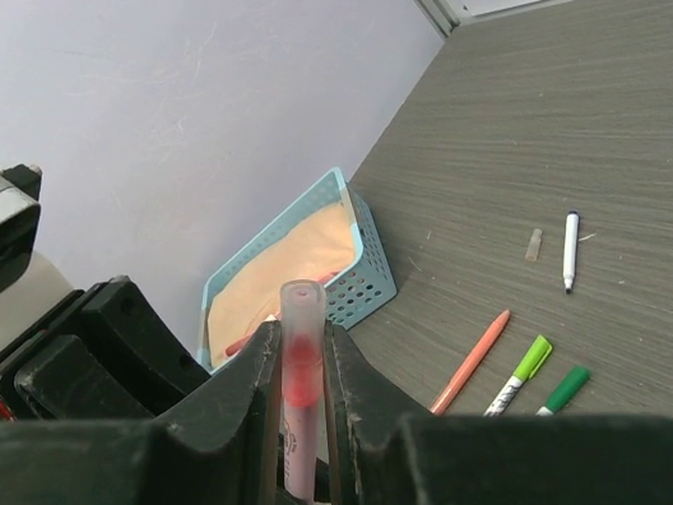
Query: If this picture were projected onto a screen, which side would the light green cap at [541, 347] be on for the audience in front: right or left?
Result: right
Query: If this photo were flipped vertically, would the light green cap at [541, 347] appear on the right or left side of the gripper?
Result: right
